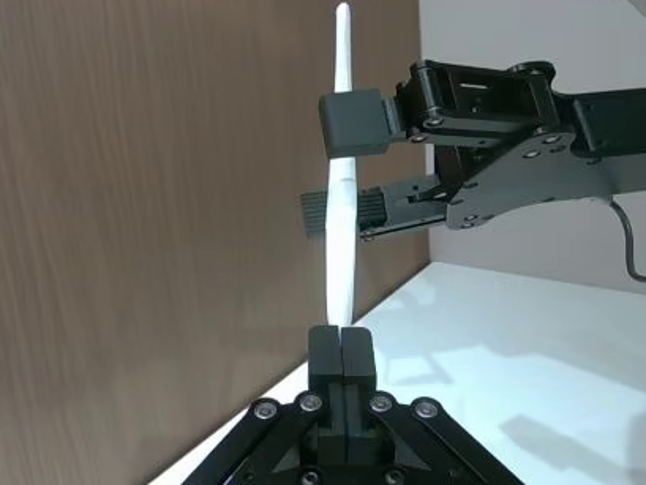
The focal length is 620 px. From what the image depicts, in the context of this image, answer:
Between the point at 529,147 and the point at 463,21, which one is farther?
the point at 463,21

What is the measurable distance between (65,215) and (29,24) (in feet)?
0.411

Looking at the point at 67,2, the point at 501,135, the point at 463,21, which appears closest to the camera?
the point at 501,135

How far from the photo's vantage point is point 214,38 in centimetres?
50.3

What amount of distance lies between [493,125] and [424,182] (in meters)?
0.078

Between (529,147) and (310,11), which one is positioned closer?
(529,147)

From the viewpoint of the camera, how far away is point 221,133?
1.731ft

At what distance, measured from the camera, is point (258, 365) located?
619 mm

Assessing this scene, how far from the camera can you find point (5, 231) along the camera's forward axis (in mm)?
387

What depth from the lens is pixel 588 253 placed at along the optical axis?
2.541 ft

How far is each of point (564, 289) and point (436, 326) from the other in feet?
0.611

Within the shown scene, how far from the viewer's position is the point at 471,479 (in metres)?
0.125

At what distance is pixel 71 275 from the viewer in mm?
432

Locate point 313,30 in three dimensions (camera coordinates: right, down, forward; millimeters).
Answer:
(-9, -210, 605)

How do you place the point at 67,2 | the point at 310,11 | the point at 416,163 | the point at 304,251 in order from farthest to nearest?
the point at 416,163
the point at 304,251
the point at 310,11
the point at 67,2

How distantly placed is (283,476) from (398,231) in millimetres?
156

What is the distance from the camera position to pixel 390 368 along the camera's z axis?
647 millimetres

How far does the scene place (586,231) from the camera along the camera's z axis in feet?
2.511

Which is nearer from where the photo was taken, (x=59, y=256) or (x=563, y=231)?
(x=59, y=256)

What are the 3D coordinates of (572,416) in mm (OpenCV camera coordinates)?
(220, 153, 557)

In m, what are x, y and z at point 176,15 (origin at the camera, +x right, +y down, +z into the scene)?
(-0.113, -0.175, 0.467)

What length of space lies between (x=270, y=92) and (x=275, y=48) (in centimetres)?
4.1

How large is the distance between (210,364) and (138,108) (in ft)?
0.780
